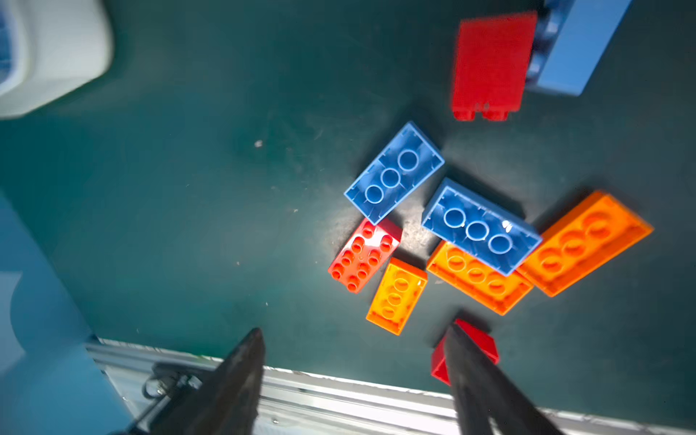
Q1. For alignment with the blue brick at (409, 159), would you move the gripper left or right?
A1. right

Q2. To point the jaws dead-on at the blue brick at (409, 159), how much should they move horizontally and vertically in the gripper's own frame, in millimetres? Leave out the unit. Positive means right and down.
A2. (40, -44)

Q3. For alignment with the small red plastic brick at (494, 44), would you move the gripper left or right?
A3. right

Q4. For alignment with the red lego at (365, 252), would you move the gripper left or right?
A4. right

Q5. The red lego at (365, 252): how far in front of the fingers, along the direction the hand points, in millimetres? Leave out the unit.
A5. 93

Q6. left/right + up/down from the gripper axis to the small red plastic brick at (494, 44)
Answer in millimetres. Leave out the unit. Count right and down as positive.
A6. (70, -102)

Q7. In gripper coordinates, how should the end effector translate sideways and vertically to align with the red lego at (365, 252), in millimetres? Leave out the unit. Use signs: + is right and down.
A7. (14, 25)

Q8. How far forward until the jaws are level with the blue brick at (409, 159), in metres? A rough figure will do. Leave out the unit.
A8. 0.09

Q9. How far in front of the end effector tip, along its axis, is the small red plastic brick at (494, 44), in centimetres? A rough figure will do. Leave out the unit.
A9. 8

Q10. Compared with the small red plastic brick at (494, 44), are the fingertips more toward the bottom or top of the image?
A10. bottom

